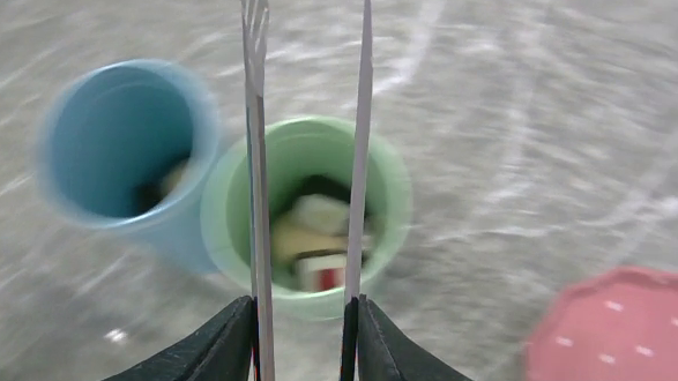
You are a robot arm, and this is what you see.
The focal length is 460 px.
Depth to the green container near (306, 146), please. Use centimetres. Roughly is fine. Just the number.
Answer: 29
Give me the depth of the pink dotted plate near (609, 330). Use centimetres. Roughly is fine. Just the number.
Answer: 36
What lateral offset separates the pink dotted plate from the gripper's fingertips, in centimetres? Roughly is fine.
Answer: 24 right
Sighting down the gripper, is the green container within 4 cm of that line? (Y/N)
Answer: N
